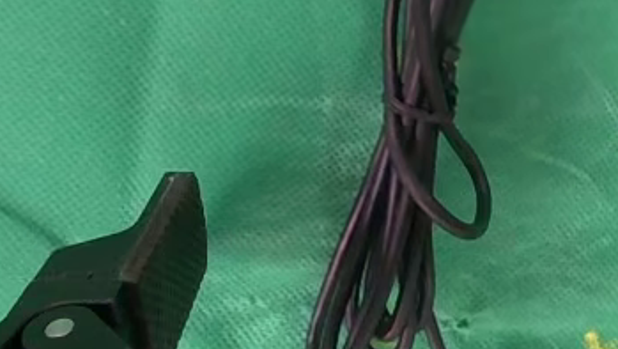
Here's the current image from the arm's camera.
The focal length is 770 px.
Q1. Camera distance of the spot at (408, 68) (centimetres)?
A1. about 14.9 cm

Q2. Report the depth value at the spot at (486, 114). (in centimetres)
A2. about 16.5 cm

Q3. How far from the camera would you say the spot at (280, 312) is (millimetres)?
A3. about 170 mm

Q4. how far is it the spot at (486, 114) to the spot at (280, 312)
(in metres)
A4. about 0.062 m

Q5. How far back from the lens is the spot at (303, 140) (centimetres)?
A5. about 16.1 cm

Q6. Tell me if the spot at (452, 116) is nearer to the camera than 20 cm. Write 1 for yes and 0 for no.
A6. 1

